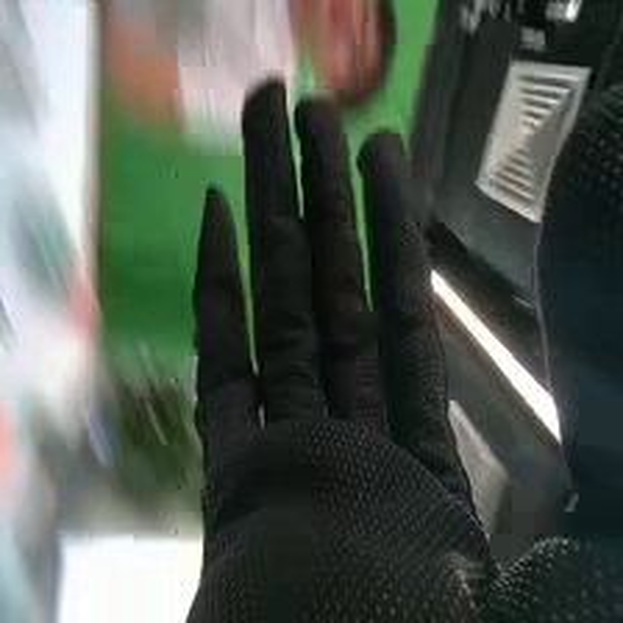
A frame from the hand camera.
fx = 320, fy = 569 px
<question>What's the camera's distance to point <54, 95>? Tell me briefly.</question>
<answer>The estimated depth of point <54, 95> from the camera is 27.6cm.</answer>
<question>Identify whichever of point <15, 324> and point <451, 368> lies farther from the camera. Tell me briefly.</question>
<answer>For point <15, 324> versus point <451, 368>, the deeper object is point <451, 368>.</answer>
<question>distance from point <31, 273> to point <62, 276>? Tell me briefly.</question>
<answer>Between point <31, 273> and point <62, 276>, the distance is 7.3cm.</answer>
